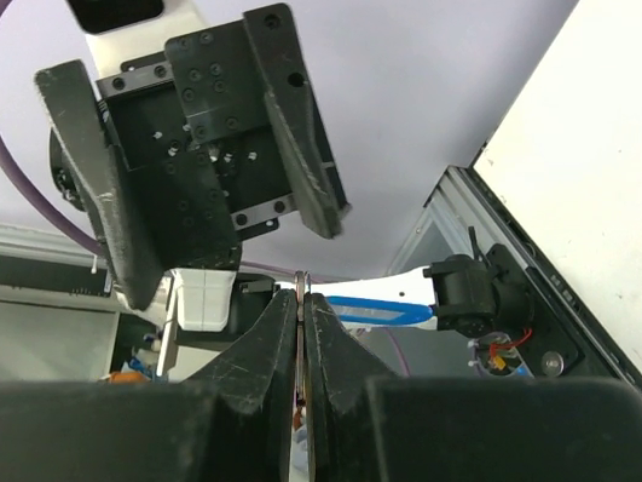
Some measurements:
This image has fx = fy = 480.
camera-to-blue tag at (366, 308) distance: 56.2 centimetres.
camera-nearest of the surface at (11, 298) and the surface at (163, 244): The surface at (163, 244).
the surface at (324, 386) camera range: 7.6 centimetres.
